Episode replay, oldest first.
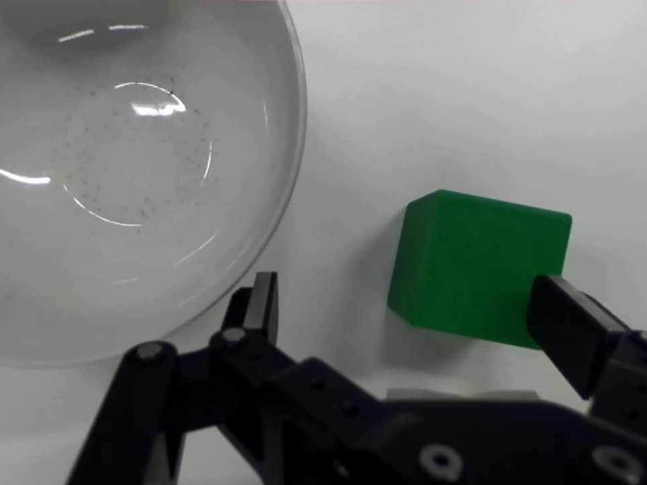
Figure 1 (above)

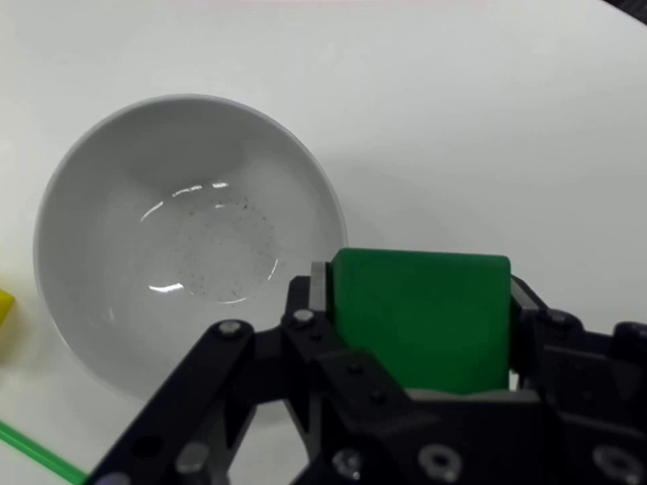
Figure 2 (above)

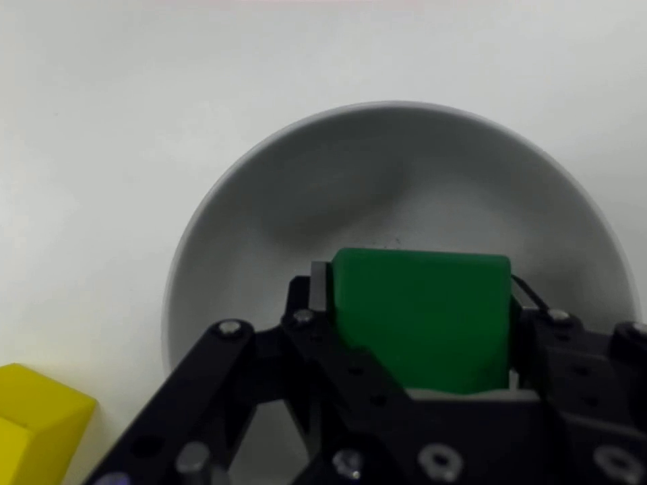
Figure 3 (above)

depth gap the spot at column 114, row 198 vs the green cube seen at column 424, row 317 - 11.0 cm
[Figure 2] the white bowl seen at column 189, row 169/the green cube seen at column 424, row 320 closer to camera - the green cube
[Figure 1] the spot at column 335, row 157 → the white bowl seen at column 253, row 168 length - 4.4 cm
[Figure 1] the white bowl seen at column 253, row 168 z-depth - 20.1 cm
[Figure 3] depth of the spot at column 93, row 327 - 24.9 cm
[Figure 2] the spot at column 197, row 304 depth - 30.1 cm
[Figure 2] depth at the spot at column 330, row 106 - 31.6 cm
